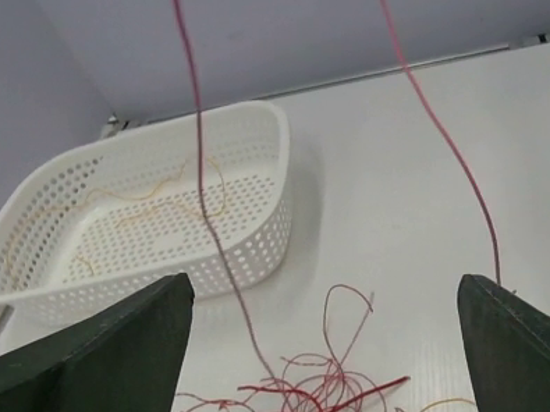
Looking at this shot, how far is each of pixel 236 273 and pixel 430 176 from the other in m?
0.234

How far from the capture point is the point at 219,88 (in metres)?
0.898

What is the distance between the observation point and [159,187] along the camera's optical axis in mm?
730

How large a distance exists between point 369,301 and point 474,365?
1.217 ft

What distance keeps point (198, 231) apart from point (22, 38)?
41.0 cm

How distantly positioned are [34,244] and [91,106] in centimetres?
32.1

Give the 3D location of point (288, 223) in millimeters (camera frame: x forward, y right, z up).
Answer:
(569, 15, -18)

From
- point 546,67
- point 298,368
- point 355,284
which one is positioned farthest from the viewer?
point 546,67

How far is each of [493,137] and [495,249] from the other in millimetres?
164

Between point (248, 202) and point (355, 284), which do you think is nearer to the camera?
point (355, 284)

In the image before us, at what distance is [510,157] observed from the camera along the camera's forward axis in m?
0.554

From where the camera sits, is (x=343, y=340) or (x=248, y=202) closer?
(x=343, y=340)

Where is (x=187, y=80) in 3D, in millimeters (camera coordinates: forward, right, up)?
(901, -137, 200)

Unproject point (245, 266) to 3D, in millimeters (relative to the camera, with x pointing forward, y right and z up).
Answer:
(523, -27, -58)

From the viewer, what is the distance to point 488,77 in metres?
0.666

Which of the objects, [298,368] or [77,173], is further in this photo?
[77,173]

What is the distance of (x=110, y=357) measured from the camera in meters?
0.102

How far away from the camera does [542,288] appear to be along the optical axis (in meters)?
0.434

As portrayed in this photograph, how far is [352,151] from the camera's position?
0.660m

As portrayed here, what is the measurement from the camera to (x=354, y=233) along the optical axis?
56.1 cm

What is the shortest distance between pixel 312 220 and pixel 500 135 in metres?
0.230

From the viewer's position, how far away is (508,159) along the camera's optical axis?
55.2 cm

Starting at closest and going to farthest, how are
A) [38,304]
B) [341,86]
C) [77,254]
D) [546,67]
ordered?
[38,304] → [546,67] → [77,254] → [341,86]
